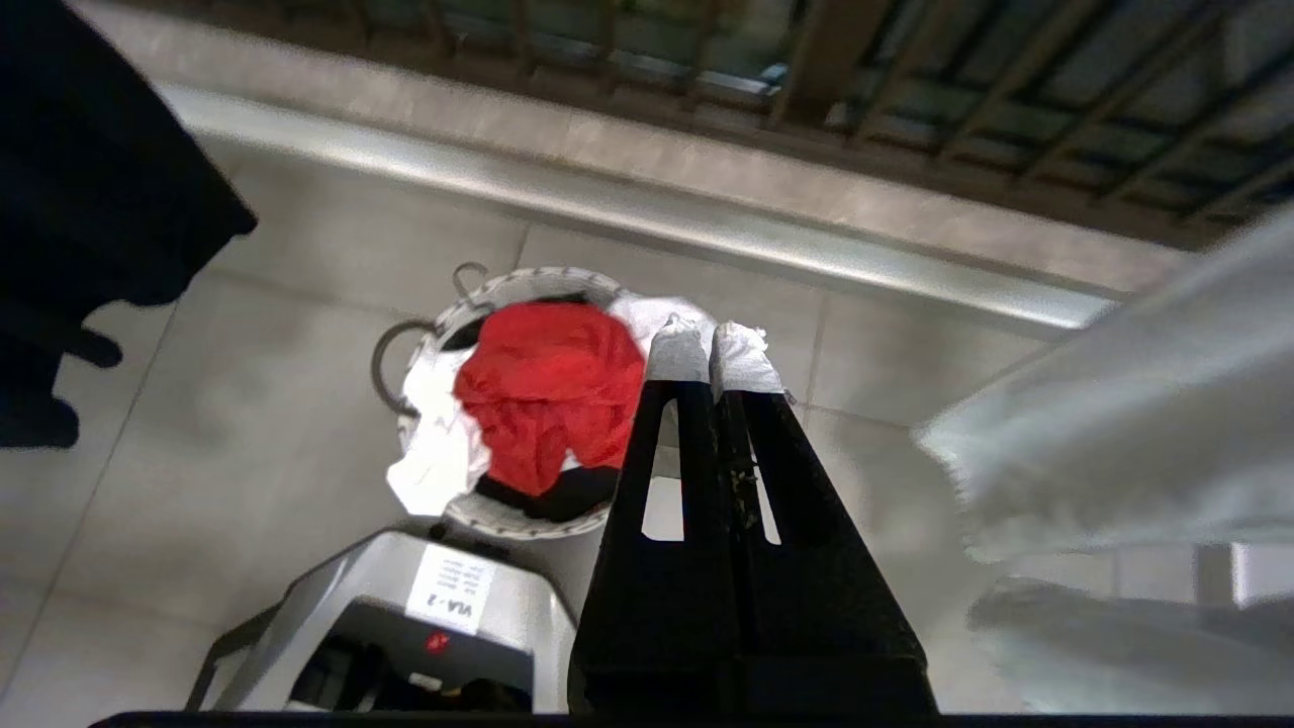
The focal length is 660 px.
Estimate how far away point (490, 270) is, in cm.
124.9
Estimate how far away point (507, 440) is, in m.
0.771
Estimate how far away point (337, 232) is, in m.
1.266
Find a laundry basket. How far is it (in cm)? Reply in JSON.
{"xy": [532, 284], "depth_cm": 91.8}
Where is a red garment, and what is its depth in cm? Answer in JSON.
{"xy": [550, 377], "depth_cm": 76.6}
